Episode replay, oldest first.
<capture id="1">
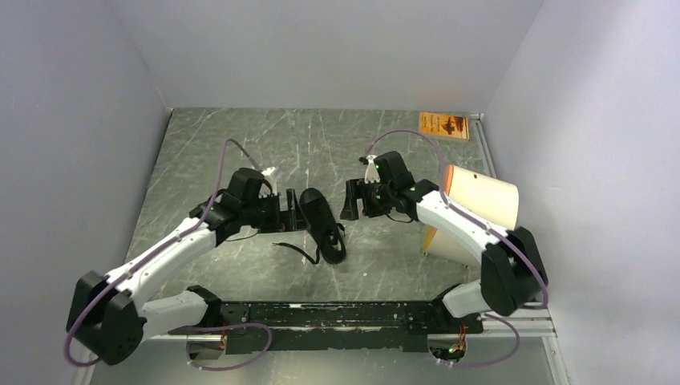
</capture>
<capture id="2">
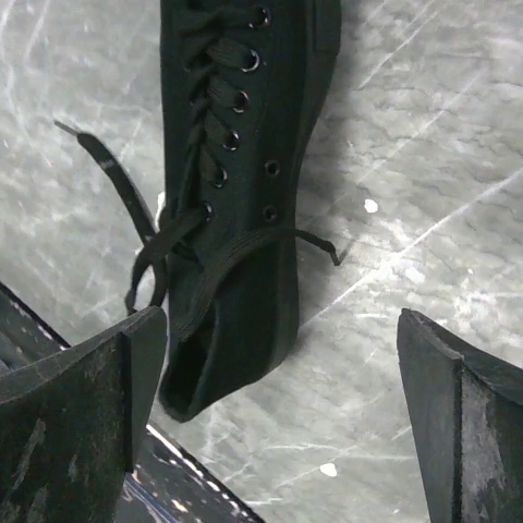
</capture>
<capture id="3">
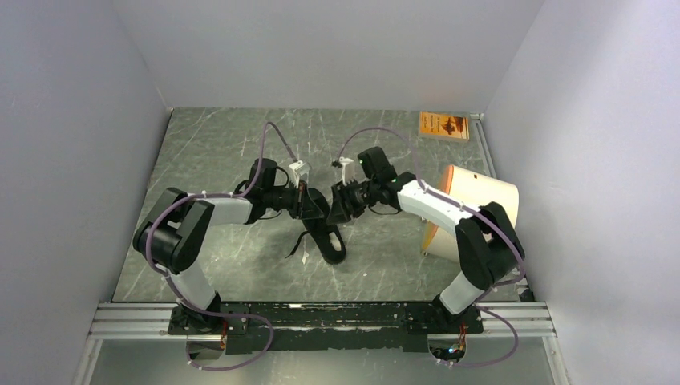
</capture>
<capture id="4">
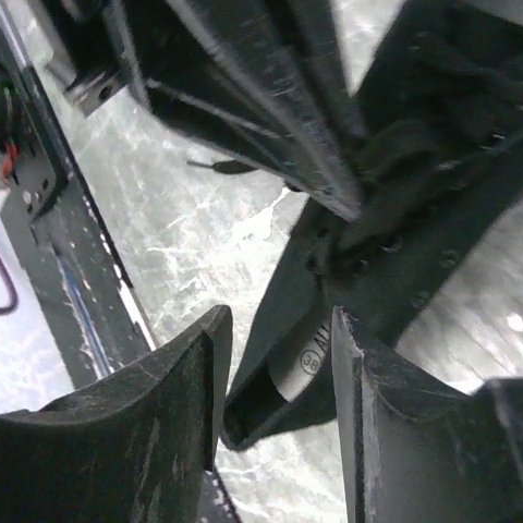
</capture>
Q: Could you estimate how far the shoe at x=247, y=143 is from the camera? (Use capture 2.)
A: Approximately 19.5 centimetres
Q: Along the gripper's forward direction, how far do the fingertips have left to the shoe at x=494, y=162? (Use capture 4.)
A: Approximately 4.6 centimetres
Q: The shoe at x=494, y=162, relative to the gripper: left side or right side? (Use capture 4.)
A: Right
